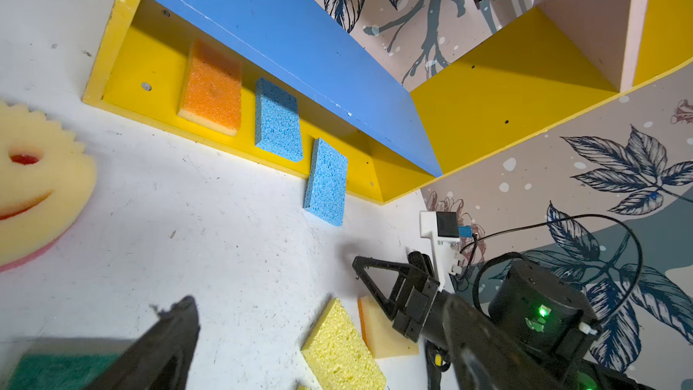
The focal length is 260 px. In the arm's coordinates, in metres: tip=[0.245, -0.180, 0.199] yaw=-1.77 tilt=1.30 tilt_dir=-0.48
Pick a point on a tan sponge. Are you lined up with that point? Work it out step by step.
Tan sponge: at (384, 332)
Where the gripper would land, going straight down: (136, 358)
Offset right in the image ≈ 0.300 m
Offset up in the image ≈ 0.045 m
Image right, in the arm's axes = (cos(yaw), sin(yaw)) = (cos(-1.77), sin(-1.77)) = (-0.198, -0.980)
Image up, in the arm's axes = (-sin(yaw), cos(yaw)) = (0.980, -0.198)
Move = offset right × image right + offset up × image up = 0.300 × (-0.198, -0.980) + 0.045 × (0.980, -0.198) = (-0.015, -0.303) m
Target = tip + move = (0.245, -0.180) + (-0.015, -0.303) = (0.230, -0.483) m
Length of the move = √((-0.015)² + (-0.303)²) = 0.303 m
Lined up (within 0.02 m)? 0.303 ≥ 0.02, so no
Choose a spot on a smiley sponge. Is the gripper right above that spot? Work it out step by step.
Smiley sponge: at (10, 188)
Where the gripper would land, going straight down: (136, 358)
Offset right in the image ≈ -0.113 m
Offset up in the image ≈ 0.069 m
Image right, in the arm's axes = (cos(yaw), sin(yaw)) = (cos(-1.77), sin(-1.77)) = (-0.198, -0.980)
Image up, in the arm's axes = (-sin(yaw), cos(yaw)) = (0.980, -0.198)
Move = offset right × image right + offset up × image up = -0.113 × (-0.198, -0.980) + 0.069 × (0.980, -0.198) = (0.090, 0.097) m
Target = tip + move = (0.245, -0.180) + (0.090, 0.097) = (0.335, -0.083) m
Length of the move = √(0.090² + 0.097²) = 0.132 m
Lined up (within 0.02 m)? 0.132 ≥ 0.02, so no
